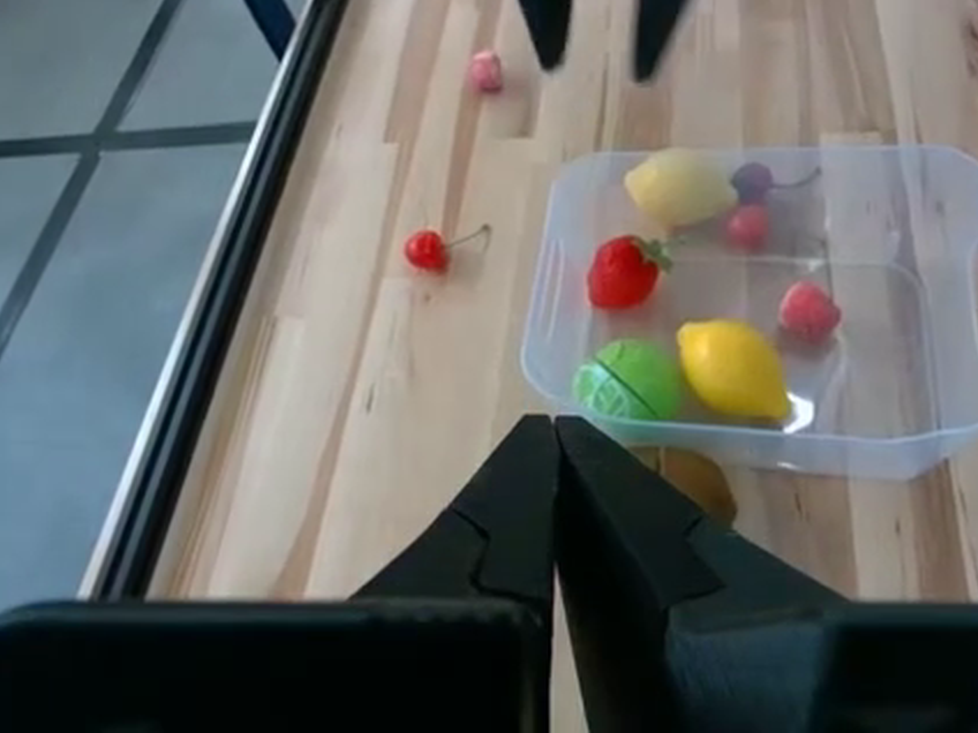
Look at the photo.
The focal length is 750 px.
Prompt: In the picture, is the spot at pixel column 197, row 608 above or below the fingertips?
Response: Below.

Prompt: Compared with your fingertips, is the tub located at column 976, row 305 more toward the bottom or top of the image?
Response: Top.

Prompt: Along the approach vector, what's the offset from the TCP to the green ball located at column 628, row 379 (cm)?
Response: 24.0 centimeters.

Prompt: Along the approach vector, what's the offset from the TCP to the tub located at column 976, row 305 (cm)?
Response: 25.7 centimeters.

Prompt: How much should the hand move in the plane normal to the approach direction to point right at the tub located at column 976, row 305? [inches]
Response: Right by 9.0 inches; down by 2.4 inches.

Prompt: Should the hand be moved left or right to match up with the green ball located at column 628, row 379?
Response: Right.

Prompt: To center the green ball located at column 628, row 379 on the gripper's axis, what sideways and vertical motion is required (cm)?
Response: Right by 5.3 centimeters; down by 9.4 centimeters.

